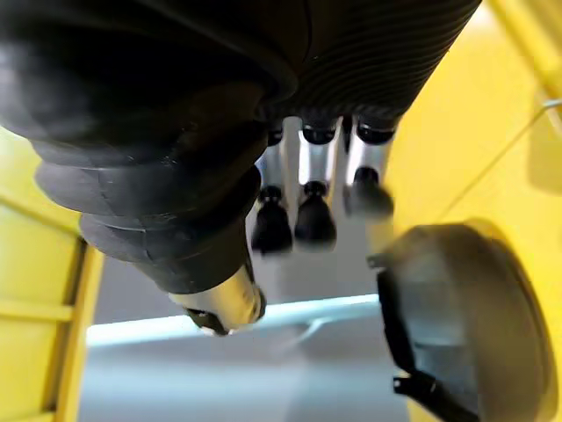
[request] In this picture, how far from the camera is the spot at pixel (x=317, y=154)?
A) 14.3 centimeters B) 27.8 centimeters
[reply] A
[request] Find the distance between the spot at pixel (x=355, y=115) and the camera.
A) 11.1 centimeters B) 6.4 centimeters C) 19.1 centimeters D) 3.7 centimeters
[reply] A
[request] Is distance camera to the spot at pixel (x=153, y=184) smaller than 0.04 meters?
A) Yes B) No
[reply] B
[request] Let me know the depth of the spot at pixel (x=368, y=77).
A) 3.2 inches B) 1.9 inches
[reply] A
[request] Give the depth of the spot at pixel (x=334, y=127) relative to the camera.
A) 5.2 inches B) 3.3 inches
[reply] A
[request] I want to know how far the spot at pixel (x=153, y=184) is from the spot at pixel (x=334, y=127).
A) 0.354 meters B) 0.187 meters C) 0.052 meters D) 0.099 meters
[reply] D
